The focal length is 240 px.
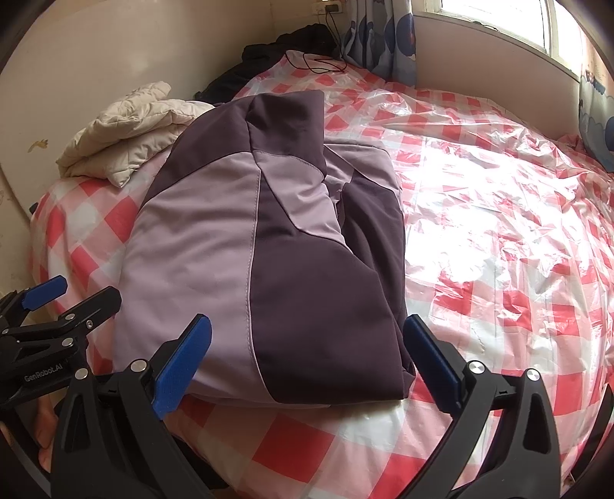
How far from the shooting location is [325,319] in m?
0.160

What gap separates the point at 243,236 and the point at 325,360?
12.1 centimetres

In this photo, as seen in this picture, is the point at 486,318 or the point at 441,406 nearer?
the point at 441,406

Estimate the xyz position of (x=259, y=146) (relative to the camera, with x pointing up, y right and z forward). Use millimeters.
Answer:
(121, -53, 253)

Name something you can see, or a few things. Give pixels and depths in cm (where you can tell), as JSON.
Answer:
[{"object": "bed", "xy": [499, 238], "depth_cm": 34.6}, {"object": "charger cable", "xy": [288, 61]}]

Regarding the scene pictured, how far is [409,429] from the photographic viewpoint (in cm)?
18.2

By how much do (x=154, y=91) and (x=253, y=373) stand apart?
67.3cm

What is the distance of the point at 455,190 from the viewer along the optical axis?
1.450ft

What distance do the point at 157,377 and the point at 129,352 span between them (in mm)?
129

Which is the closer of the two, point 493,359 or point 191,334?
point 191,334

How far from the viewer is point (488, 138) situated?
577 millimetres

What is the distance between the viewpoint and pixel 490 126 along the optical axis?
58.3cm

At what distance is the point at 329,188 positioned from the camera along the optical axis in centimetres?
29.5

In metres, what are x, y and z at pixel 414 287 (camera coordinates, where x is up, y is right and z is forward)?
(-0.053, 0.156, 0.310)

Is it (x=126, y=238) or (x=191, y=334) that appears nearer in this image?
(x=191, y=334)

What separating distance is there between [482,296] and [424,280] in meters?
0.106

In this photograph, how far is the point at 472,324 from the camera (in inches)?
10.22

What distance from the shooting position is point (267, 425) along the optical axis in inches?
7.81
